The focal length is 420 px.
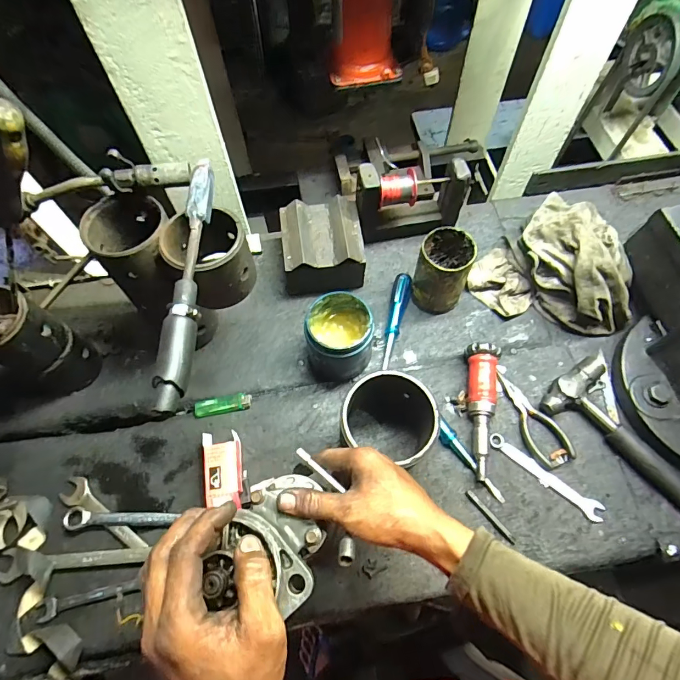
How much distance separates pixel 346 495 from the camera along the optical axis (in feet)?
1.182

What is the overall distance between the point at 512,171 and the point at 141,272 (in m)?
0.755

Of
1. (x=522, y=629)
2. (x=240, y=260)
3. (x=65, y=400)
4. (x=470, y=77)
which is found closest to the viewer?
(x=522, y=629)

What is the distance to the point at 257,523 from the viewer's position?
353 mm

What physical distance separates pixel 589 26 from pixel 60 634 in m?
1.059

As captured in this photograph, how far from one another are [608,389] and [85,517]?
718 mm

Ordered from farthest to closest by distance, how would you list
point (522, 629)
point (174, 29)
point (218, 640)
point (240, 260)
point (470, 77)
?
point (470, 77) > point (174, 29) > point (240, 260) > point (522, 629) > point (218, 640)

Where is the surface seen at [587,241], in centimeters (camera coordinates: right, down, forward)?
(34.3, -13.6, 57.8)

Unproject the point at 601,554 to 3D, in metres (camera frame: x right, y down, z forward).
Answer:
(0.315, 0.258, 0.502)

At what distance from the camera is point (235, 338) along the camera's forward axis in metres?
0.635

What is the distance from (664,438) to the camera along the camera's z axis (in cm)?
53.4

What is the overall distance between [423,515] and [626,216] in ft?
2.318

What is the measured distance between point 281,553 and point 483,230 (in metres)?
0.608

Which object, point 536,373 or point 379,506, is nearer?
point 379,506

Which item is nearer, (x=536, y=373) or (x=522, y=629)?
(x=522, y=629)

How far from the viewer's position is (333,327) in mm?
604

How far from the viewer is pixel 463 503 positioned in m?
0.537

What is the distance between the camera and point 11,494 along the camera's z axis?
541 mm

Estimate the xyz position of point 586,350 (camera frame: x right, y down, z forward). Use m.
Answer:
(0.369, 0.016, 0.626)

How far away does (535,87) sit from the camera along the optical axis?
0.713m

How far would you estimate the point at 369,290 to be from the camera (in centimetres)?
68.7

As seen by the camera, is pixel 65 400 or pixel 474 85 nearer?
pixel 65 400

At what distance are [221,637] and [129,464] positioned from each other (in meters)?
0.375
